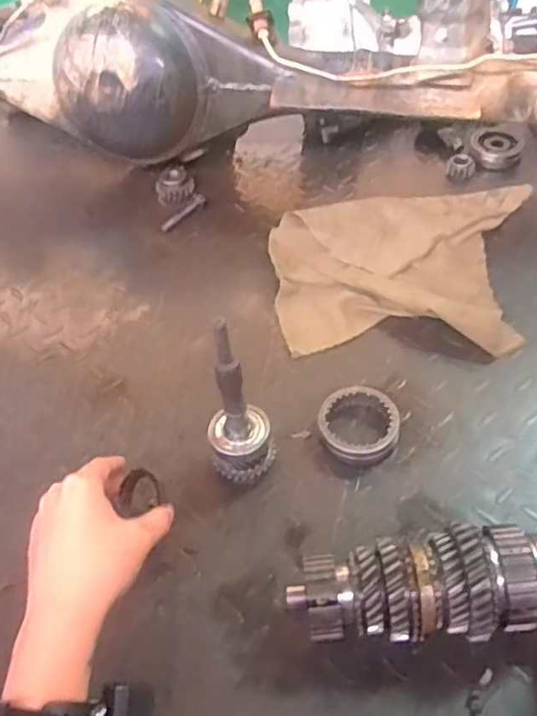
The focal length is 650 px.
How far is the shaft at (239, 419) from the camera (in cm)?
50.9
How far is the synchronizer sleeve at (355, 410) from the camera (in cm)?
56.7
